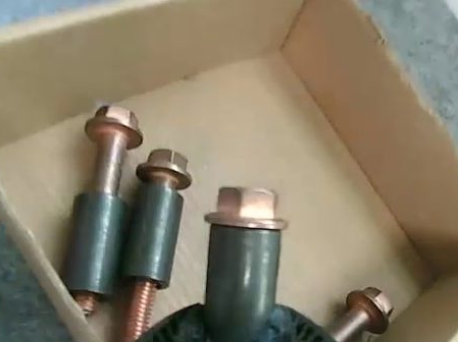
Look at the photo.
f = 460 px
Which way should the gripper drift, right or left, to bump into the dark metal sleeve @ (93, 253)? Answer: Left.
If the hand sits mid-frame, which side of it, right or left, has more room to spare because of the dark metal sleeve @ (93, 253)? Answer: Right.
